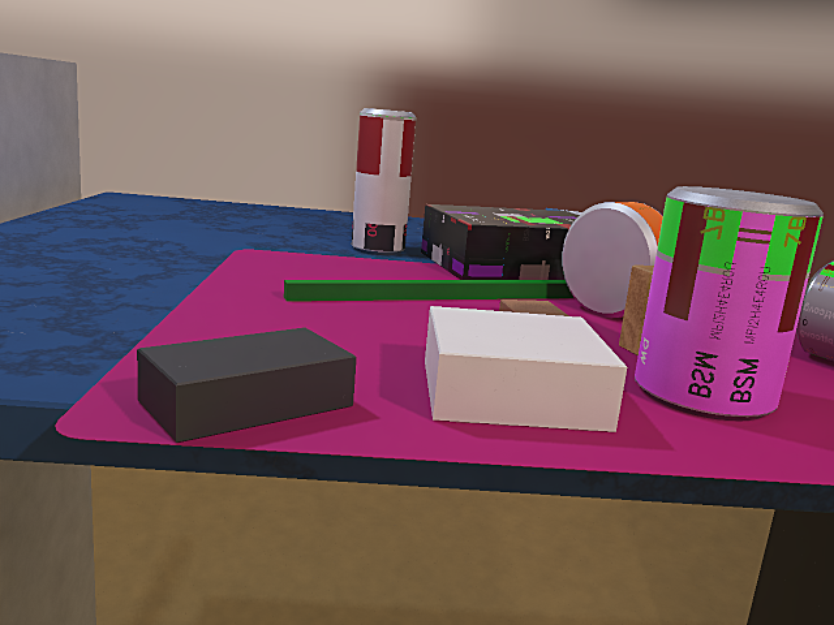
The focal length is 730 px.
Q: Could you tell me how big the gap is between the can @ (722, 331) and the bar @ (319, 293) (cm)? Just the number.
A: 16.5
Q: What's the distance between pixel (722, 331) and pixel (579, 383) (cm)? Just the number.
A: 8.1
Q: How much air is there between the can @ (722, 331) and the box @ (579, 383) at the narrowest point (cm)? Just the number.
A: 2.9
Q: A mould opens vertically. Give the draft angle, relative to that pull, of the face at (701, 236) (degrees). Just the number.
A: 0
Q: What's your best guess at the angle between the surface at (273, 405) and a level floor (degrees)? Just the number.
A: 90
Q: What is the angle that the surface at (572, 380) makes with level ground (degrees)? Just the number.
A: 90
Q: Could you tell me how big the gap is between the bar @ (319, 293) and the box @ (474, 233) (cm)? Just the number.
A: 3.8
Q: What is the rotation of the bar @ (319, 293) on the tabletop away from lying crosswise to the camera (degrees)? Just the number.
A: 21
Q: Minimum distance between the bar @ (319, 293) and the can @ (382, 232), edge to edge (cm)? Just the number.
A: 14.7
